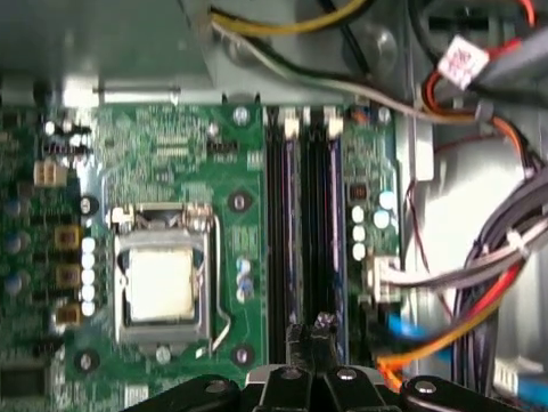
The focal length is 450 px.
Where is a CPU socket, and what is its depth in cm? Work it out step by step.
Position in the image: (163, 268)
Edges: (160, 203), (163, 342)
Span in the image = √((163 − 160)² + (342 − 203)²) = 139 px
Actual span ≈ 6.6 cm
Depth = focal length × actual span / span in the image = 450 × 6.6 / 139 = 21.4 cm
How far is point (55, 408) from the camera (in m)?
0.214
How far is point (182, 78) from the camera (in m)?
0.210
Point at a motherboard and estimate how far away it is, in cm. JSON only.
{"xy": [120, 251], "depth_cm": 21.5}
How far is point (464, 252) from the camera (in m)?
0.248
